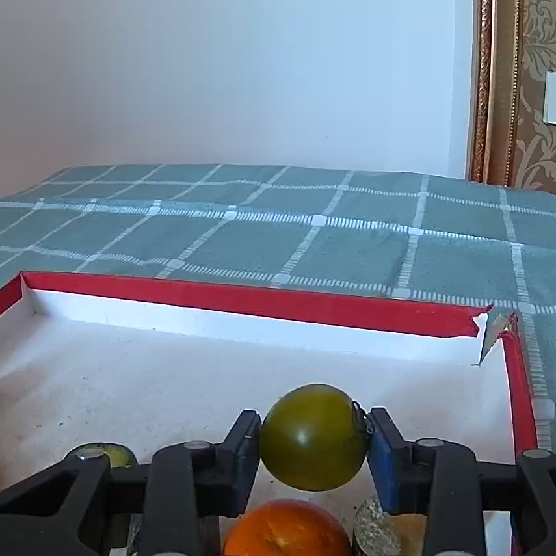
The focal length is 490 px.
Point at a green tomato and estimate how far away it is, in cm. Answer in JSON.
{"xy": [314, 437], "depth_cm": 12.4}
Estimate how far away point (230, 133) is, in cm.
80.1
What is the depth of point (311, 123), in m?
0.794
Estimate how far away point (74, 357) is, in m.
0.271
